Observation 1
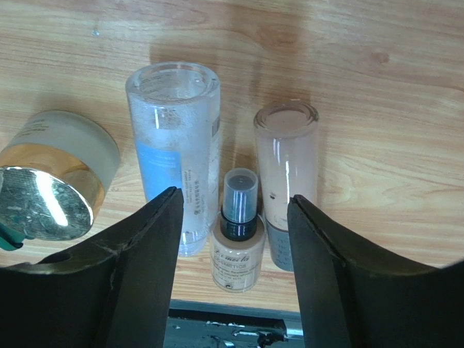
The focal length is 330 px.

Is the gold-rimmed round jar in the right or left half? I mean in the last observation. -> Left.
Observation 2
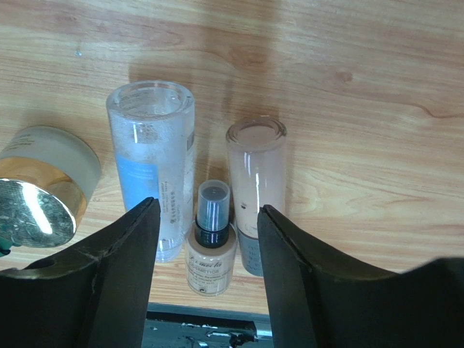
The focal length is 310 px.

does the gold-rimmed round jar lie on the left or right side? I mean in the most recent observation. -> Left.
